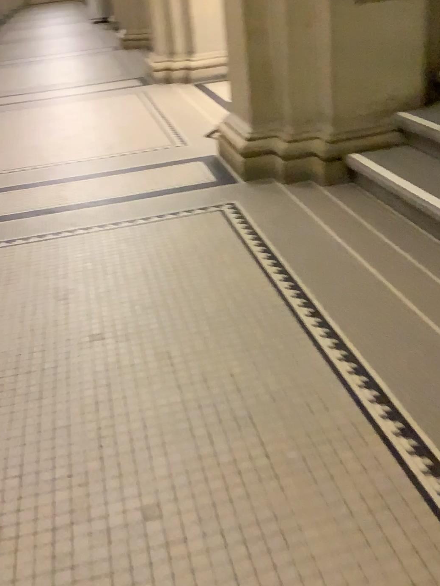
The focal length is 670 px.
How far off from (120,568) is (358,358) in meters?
1.03

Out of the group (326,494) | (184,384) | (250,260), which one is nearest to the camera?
(326,494)

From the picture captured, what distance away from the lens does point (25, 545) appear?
62.6 inches

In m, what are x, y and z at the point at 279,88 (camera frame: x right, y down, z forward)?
(0.34, -1.17, 3.83)

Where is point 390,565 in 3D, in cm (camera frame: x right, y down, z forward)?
(36, 58, 147)

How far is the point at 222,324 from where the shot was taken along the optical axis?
249 cm

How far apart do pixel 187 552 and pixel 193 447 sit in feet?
1.20

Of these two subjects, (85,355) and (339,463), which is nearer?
(339,463)

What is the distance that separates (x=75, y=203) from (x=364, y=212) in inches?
67.0

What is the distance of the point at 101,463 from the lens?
1.84 m

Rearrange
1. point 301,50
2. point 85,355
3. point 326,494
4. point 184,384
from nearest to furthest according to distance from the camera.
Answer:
point 326,494 → point 184,384 → point 85,355 → point 301,50

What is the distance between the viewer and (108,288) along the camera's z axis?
2848 millimetres

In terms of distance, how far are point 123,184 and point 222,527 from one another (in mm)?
2973

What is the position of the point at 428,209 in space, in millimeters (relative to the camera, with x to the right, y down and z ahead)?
(913, -366, 2976)

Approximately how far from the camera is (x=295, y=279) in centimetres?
276

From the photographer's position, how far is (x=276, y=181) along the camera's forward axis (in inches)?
154

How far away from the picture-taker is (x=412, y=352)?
7.22 ft

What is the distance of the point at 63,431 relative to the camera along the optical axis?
1.98 metres

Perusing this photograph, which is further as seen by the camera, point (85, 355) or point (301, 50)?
point (301, 50)

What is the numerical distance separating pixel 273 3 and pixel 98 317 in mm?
2116

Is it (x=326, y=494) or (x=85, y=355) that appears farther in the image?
(x=85, y=355)

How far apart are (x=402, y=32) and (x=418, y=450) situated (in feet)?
8.23

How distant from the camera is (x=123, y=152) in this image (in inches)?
192
